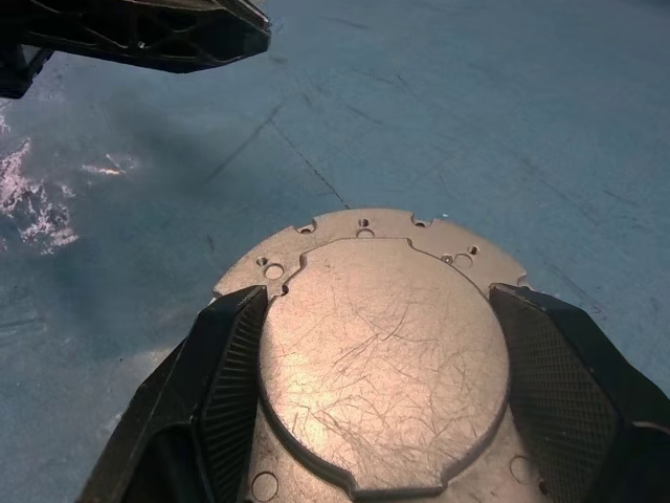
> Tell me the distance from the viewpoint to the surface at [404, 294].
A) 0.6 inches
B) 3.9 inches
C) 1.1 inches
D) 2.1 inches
B
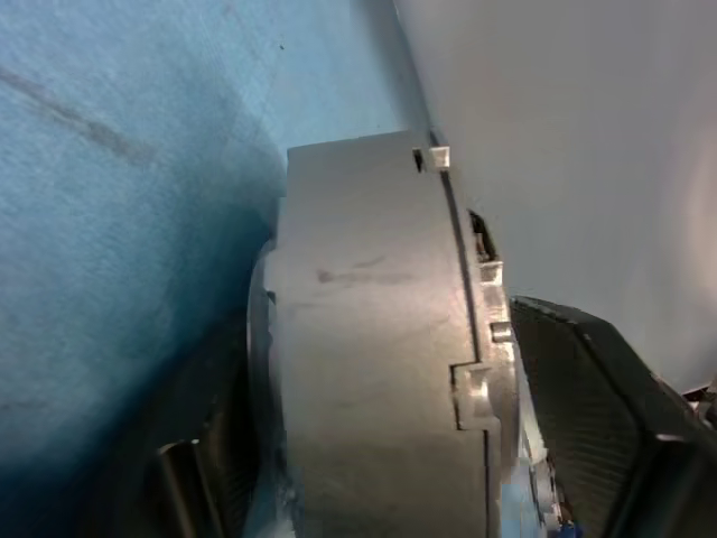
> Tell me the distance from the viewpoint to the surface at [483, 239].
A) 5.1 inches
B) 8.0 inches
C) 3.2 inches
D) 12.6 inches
C
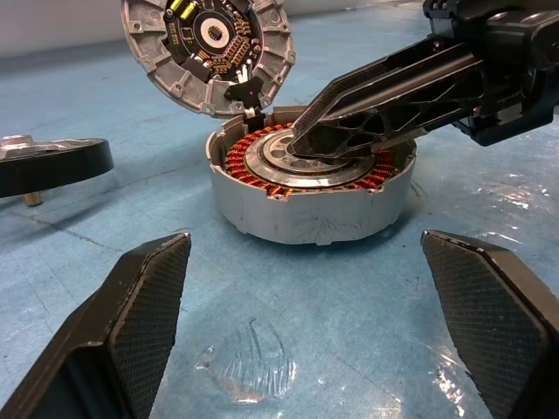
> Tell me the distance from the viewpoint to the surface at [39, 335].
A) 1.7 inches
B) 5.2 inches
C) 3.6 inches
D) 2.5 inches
B
